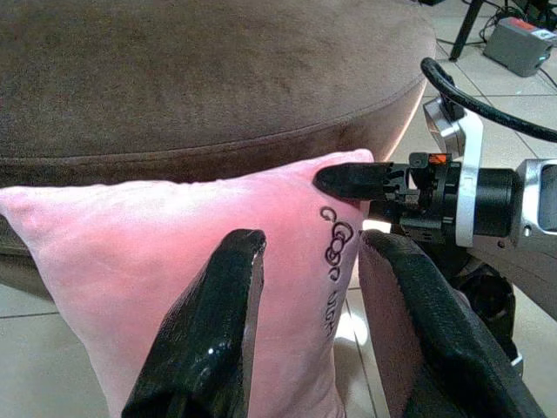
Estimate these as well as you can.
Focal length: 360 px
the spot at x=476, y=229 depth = 9.1 inches
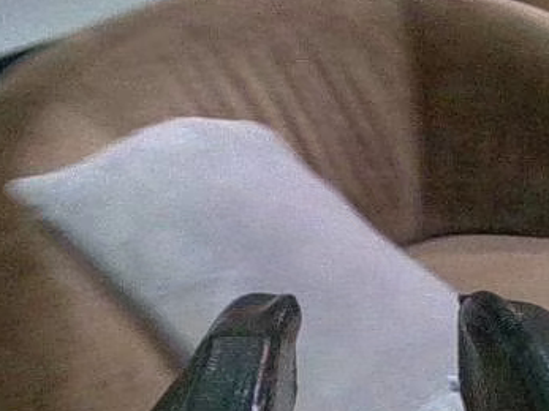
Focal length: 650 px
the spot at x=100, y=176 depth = 19.6 inches
